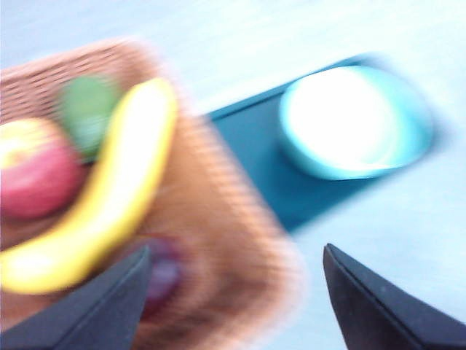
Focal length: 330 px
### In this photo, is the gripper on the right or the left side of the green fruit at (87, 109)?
right

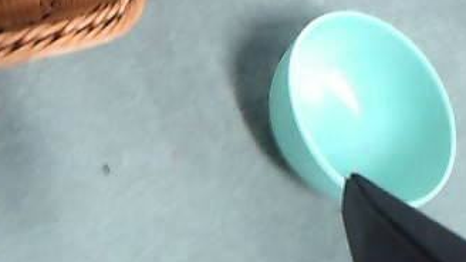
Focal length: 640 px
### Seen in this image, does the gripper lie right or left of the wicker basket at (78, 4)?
right

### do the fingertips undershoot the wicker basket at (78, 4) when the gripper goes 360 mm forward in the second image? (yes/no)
no

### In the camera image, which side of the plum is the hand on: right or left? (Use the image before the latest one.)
right

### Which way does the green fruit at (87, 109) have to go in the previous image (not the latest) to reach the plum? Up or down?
down

